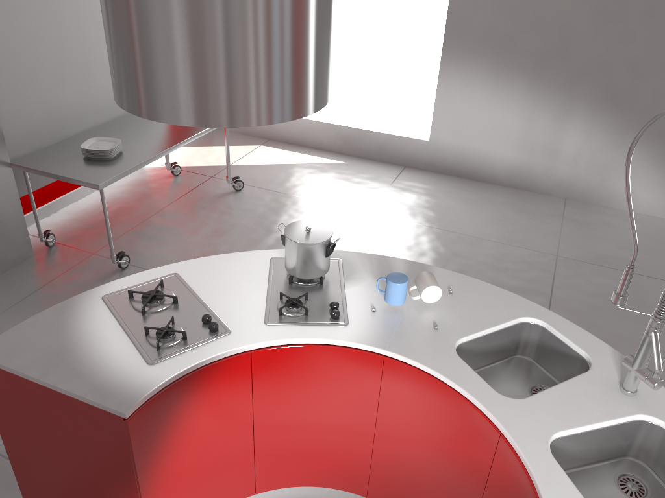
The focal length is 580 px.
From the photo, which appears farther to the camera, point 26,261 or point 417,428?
point 26,261

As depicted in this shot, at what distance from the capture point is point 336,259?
2.43 meters

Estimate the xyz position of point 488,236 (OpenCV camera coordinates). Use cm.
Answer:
(122, -10, 450)

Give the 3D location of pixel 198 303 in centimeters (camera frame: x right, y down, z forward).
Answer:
(-49, 20, 211)

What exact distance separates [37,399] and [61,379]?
0.14 meters

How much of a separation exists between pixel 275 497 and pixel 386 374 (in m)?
0.87

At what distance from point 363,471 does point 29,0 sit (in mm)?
3369

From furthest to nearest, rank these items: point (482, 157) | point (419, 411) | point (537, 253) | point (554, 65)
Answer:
point (482, 157) > point (554, 65) > point (537, 253) > point (419, 411)

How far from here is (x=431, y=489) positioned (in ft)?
6.87

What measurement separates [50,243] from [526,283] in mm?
3323

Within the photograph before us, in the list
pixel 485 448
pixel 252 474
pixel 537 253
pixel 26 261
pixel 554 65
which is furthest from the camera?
pixel 554 65

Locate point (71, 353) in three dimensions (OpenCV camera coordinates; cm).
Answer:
(-84, 34, 186)

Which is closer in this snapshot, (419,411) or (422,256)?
(419,411)

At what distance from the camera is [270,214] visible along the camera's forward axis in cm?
464

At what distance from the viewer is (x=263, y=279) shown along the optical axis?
228cm

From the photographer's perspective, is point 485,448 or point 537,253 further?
point 537,253

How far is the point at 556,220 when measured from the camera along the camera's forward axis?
4.79m

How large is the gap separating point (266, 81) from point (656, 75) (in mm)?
4131

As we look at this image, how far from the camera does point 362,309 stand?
84.2 inches

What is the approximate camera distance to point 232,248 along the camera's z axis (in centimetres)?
417

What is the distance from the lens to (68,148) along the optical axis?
385 cm

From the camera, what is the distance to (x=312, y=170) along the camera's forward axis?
17.9 ft

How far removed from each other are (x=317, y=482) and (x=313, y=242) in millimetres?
1007
